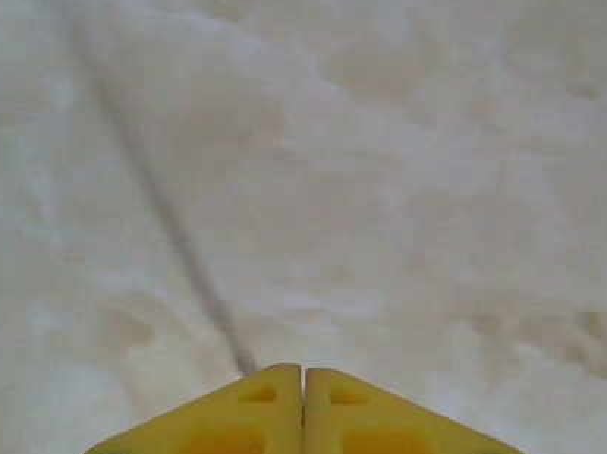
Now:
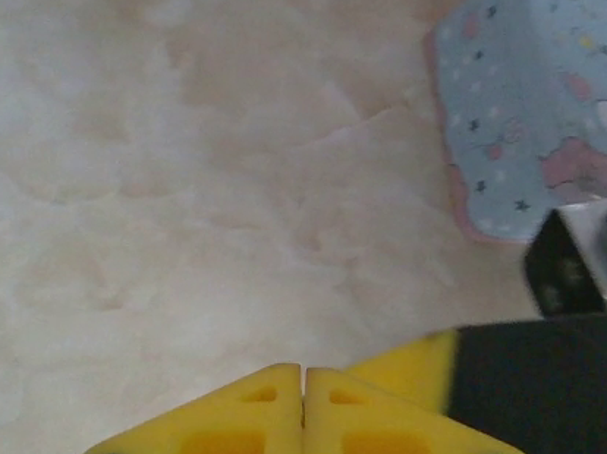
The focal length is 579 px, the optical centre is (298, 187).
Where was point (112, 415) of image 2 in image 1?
[572, 215]
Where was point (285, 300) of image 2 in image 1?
out of view
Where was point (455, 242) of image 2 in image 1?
out of view
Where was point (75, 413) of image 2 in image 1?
[540, 203]
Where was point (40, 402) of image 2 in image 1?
[511, 180]
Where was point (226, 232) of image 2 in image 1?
out of view
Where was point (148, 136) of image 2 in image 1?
out of view
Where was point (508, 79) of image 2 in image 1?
out of view
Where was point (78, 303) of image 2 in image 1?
[556, 80]
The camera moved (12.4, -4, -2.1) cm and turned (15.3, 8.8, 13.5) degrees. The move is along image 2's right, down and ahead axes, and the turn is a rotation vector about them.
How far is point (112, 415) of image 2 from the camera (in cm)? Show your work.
Match in image 1: (572, 215)
Lens distortion: small
Corrected for the turn = (572, 215) rotated by (-15.3, -8.8, -13.5) degrees = (494, 314)
Shift in x = 494 - 112 = 382 px
Pixels from centre = 494 - 298 = 196 px
Depth = (focal length * move right - pixels from centre * move ahead) / shift = (579 * 12.4 - 196 * (-2.1)) / 382 = (7179.6 - (-411.6)) / 382 = 7591.2 / 382 = 19.9 cm
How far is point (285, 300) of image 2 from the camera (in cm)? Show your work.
Match in image 1: out of view, so can't triangulate
Estimated depth: about 23.6 cm
